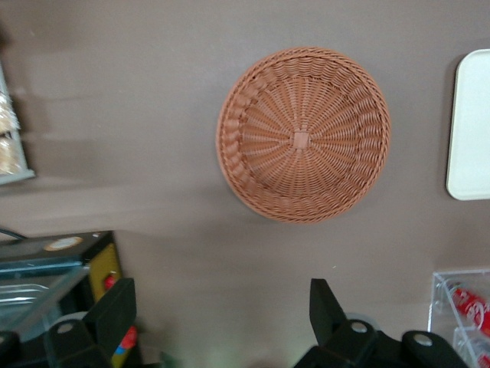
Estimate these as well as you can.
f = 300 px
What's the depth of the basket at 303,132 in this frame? 53.8 centimetres
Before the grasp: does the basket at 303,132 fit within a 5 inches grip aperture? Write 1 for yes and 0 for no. 0
